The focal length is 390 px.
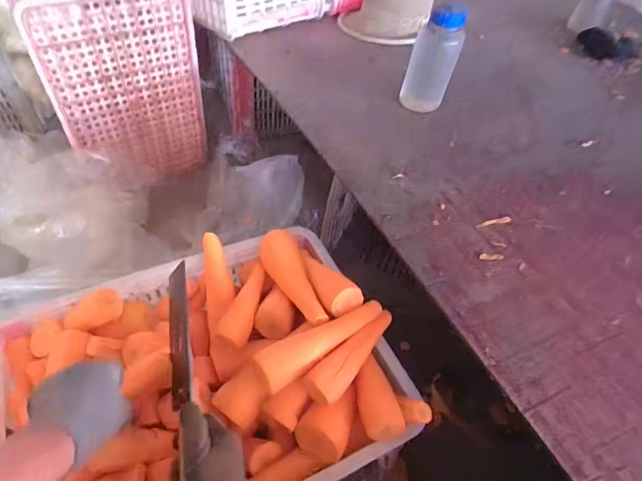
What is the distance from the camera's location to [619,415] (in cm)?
43.9

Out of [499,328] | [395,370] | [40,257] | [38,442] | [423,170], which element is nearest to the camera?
[38,442]

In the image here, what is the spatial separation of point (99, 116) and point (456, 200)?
31.34 inches

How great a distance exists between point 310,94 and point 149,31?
376 mm

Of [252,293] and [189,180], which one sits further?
[189,180]

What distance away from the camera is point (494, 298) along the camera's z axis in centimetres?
51.0

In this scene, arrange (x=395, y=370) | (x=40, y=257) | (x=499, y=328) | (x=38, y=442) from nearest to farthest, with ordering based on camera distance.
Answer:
(x=38, y=442), (x=499, y=328), (x=395, y=370), (x=40, y=257)

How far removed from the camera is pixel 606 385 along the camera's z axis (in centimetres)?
45.9

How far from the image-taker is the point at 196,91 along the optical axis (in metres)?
0.95

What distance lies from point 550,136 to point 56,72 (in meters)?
0.99

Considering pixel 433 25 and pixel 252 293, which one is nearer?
pixel 252 293

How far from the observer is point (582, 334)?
0.49m

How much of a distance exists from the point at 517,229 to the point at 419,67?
352 millimetres

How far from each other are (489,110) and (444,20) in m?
0.22

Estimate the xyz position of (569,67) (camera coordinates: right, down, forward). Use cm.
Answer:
(55.6, -39.2, 95.7)

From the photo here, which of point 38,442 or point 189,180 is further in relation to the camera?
point 189,180

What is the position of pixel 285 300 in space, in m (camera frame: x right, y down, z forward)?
(-0.054, 0.087, 0.549)

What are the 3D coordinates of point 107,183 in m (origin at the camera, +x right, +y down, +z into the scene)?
(-0.522, -0.139, 0.883)

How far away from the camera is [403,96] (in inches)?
31.11

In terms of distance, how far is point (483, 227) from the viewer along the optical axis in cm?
60.6

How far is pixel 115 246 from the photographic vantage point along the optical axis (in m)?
0.80

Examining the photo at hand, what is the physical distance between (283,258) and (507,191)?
1.211ft

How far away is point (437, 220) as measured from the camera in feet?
1.95
